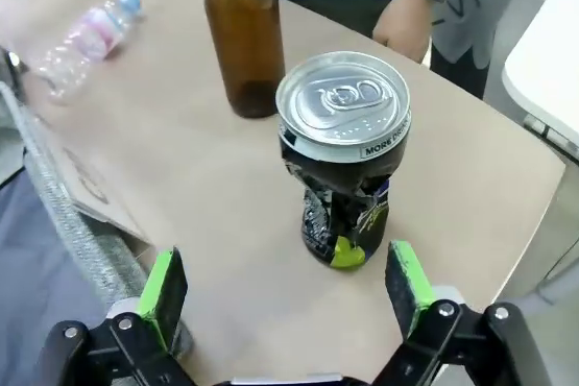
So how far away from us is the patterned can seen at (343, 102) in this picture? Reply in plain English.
The patterned can seen at (343, 102) sits about 5.8 in away.
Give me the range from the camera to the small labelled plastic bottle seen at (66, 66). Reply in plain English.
Its depth is about 14.0 in.
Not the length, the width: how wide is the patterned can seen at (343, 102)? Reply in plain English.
1.9 in
